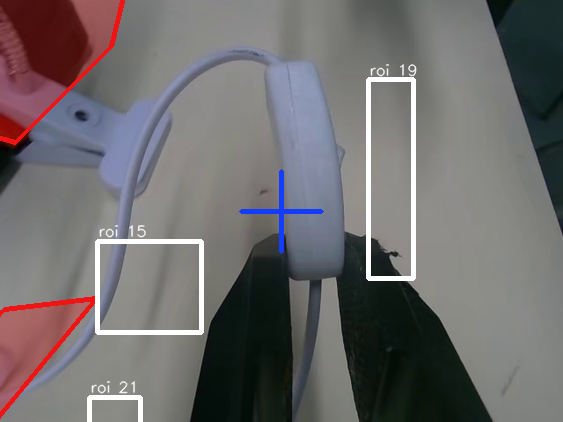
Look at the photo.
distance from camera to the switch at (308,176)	8 cm
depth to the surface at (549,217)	19 cm
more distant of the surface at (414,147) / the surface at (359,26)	the surface at (359,26)
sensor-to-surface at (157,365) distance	16 cm
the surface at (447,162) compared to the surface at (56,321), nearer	the surface at (56,321)
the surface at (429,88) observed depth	24 cm
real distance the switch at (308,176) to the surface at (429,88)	20 cm
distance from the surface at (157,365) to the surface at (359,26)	28 cm
